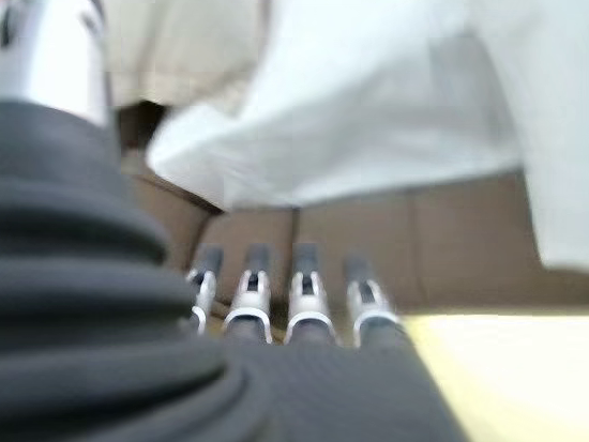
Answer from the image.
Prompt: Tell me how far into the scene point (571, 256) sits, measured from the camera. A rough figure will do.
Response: 30 centimeters

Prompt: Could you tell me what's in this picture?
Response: It's a blurry close-up past a dark ribbed part and a row of four black and silver finger-like parts, with white fabric hanging in front of a brown, seamed surface and a bright yellow area at the lower right.

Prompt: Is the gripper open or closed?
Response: It looks open.

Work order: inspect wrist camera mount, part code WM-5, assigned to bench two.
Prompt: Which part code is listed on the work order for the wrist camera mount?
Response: The part code listed is WM-5.

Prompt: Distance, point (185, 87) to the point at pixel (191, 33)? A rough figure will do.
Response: 8 centimeters

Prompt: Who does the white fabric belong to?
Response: The photo doesn't show who owns it, so I can't tell.

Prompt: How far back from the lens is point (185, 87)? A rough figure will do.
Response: 54 centimeters

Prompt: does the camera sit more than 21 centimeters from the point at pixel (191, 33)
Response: yes

